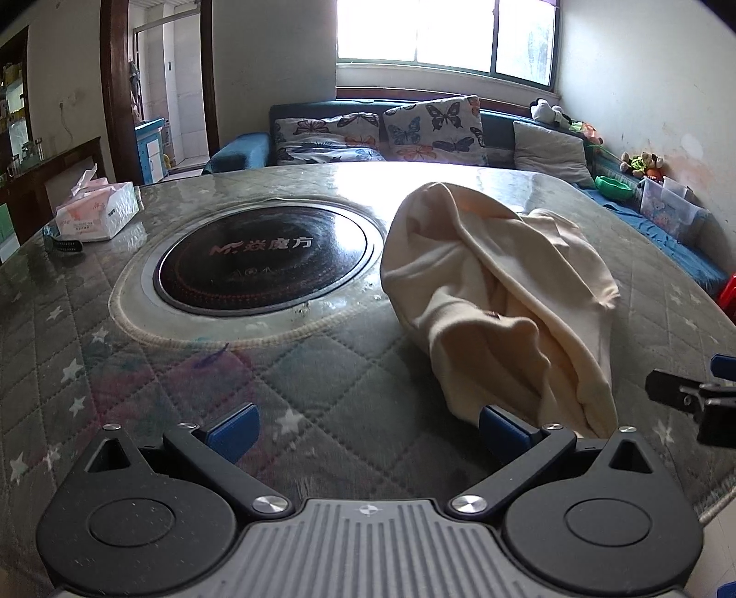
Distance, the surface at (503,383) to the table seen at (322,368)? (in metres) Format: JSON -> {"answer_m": 0.111}
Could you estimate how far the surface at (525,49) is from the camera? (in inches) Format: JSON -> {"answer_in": 82.7}
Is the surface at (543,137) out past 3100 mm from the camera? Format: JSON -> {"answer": false}
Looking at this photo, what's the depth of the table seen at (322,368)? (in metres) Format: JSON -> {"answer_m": 0.214}
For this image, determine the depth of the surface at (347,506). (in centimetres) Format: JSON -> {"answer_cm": 6.2}
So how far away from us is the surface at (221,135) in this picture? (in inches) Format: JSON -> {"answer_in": 70.9}
